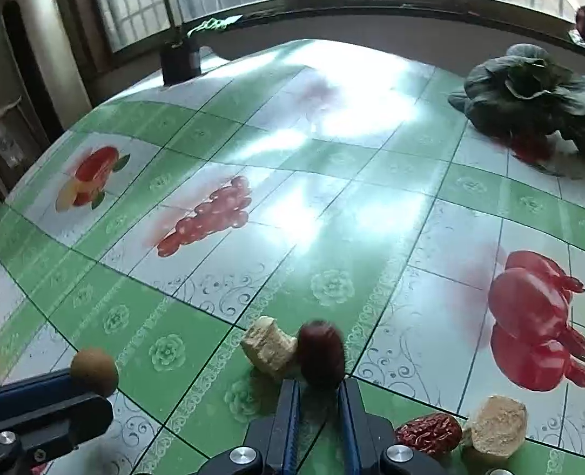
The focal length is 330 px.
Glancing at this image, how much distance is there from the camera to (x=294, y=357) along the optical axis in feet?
0.404

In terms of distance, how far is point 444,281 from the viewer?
0.156 metres

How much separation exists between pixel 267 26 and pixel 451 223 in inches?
50.06

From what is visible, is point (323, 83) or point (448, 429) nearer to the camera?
point (448, 429)

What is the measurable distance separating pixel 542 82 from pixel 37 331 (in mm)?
491

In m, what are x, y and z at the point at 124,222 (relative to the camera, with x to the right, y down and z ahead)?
(-0.142, -0.019, 0.259)

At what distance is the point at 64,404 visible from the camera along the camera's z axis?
0.091 meters

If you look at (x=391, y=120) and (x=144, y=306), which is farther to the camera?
(x=391, y=120)

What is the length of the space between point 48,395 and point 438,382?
0.542ft

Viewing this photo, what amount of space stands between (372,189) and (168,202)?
16.1cm

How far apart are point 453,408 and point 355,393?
44 millimetres

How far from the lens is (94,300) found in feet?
0.633

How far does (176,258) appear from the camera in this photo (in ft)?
0.673

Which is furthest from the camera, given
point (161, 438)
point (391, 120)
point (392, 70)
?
point (392, 70)

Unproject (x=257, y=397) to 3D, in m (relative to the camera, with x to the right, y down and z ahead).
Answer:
(-0.015, 0.066, 0.126)

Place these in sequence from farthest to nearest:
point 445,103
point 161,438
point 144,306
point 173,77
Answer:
point 173,77 > point 445,103 > point 144,306 > point 161,438

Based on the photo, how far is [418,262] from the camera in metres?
0.169

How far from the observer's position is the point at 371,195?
220mm

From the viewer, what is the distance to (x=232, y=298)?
0.560 feet

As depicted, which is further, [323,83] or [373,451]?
[323,83]

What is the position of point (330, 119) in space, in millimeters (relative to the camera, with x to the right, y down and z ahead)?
(37, -123, 326)

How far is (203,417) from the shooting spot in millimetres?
122

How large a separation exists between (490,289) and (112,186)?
33.3 cm
